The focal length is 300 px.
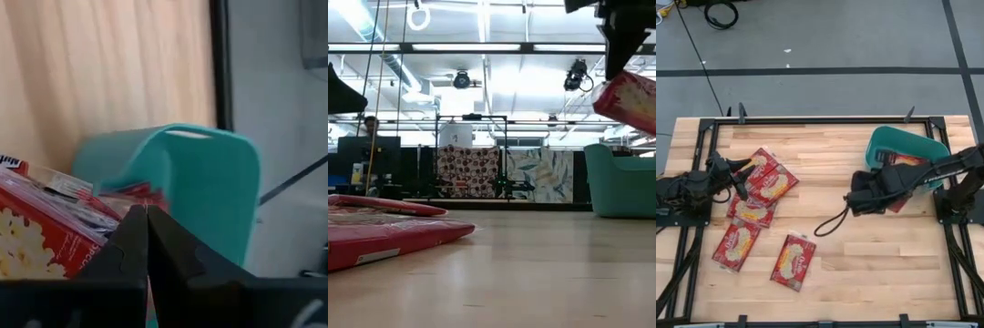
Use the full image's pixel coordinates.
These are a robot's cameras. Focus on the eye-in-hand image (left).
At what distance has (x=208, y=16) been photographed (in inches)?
16.54

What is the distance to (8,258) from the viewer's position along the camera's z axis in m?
0.13

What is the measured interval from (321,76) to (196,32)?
277.8 centimetres

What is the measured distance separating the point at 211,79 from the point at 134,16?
0.16 metres

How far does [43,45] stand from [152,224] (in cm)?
24.4

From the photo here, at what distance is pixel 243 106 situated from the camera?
1996mm

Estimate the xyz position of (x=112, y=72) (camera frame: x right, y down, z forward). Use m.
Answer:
(-0.058, -0.101, 0.321)

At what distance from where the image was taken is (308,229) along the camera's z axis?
3.15 m

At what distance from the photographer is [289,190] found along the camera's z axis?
2.70 metres

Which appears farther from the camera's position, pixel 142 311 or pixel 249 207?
pixel 249 207

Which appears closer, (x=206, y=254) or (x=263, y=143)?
(x=206, y=254)

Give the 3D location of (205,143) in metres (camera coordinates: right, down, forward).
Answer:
(0.044, -0.023, 0.337)

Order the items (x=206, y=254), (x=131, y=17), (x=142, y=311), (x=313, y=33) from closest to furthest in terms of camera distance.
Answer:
(x=142, y=311)
(x=206, y=254)
(x=131, y=17)
(x=313, y=33)

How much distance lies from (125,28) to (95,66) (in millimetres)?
59

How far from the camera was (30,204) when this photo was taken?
0.12 metres

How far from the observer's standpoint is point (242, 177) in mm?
337

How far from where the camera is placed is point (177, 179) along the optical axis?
40.3 cm

